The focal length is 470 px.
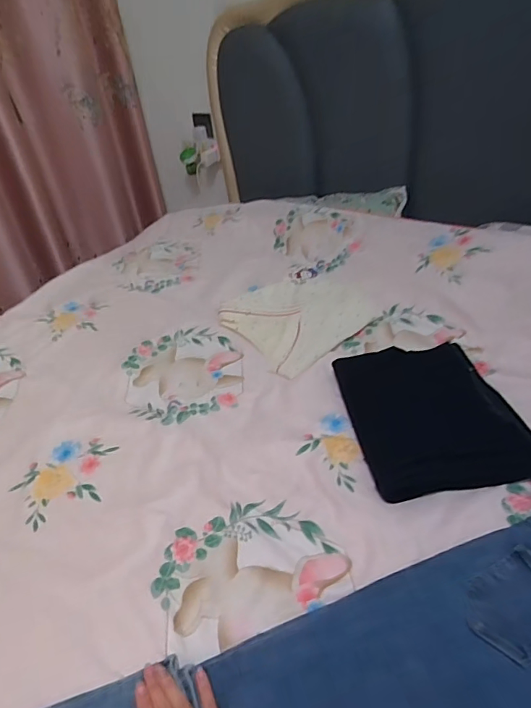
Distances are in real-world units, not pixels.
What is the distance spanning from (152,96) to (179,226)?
61.9cm

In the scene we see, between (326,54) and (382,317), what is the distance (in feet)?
2.58

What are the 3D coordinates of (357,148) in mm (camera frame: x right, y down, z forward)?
(270, -607, 1389)

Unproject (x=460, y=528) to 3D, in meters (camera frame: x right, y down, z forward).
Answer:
(0.270, 0.241, 0.652)

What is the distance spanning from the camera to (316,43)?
4.165 feet

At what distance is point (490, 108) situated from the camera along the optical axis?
113.3cm

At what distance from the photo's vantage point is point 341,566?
0.61 meters

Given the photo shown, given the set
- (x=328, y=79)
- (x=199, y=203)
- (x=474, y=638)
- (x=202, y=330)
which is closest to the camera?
(x=474, y=638)

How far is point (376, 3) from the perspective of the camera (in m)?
1.17

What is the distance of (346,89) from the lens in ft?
4.33

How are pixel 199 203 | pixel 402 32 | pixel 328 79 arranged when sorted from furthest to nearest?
pixel 199 203
pixel 328 79
pixel 402 32

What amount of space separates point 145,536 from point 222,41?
1.43 m

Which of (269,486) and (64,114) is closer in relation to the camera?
(269,486)

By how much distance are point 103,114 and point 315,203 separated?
0.90m

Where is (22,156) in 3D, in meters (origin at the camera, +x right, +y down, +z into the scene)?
(-0.784, -0.637, 1.515)

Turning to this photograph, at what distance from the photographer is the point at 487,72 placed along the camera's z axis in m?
1.10

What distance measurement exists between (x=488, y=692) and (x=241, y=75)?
1570mm

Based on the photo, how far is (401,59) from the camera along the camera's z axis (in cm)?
122.3

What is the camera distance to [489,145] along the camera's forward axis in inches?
46.22

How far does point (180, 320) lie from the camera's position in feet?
3.56

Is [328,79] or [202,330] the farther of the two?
[328,79]

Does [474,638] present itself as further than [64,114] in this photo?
No

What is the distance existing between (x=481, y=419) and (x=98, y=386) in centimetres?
70.3
